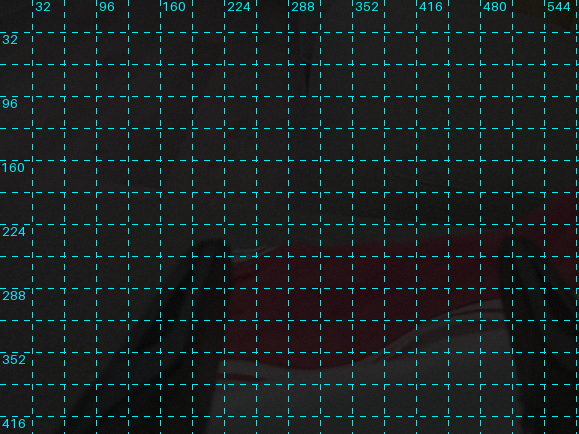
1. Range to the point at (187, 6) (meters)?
2.79
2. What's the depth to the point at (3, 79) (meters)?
1.72
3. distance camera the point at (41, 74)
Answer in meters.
1.80
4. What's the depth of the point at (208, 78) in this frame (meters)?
1.94
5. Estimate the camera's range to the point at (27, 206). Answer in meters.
0.40
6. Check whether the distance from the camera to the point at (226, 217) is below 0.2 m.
No.
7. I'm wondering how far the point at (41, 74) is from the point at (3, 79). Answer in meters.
0.10
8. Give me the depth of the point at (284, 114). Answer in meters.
1.75
